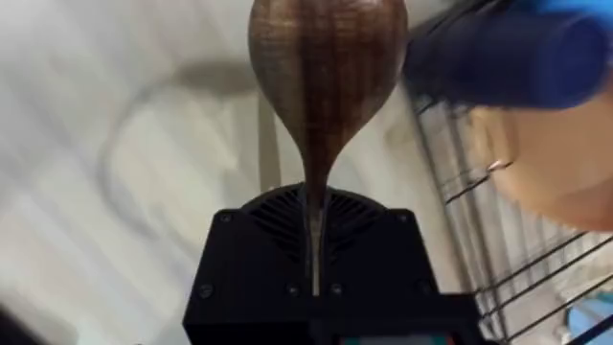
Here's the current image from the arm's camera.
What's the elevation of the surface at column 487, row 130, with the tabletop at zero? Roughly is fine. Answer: Approximately 1 inch
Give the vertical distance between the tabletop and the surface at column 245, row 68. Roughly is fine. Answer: Approximately 0 inches
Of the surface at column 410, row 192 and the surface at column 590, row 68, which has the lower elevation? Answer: The surface at column 410, row 192
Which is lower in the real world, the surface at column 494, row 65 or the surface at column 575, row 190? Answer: The surface at column 575, row 190
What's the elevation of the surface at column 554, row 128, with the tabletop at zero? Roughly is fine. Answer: Approximately 4 inches
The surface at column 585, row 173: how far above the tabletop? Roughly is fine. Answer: Approximately 4 inches
